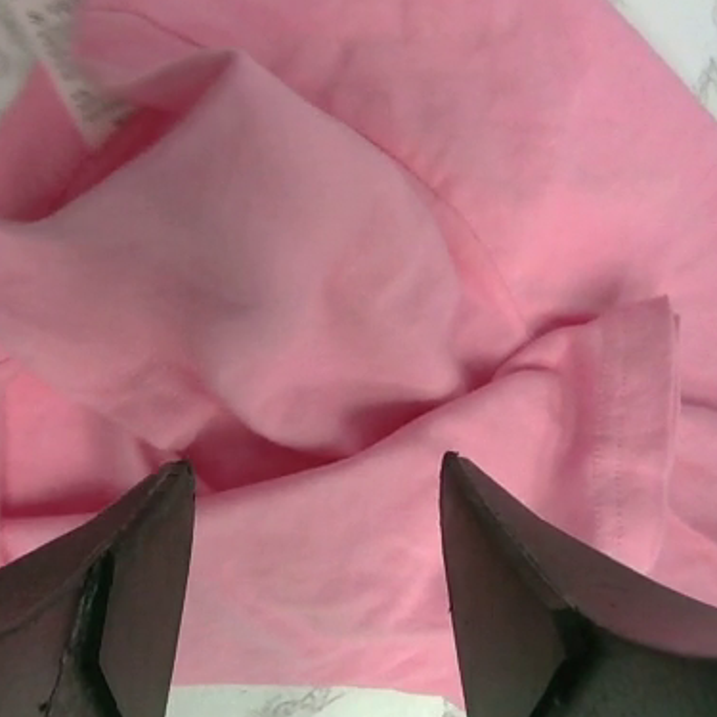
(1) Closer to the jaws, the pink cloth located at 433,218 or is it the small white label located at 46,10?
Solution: The pink cloth
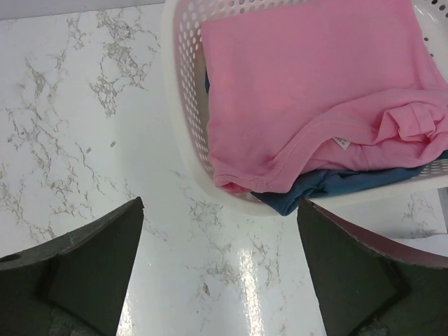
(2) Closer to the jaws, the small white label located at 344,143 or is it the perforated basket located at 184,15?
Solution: The small white label
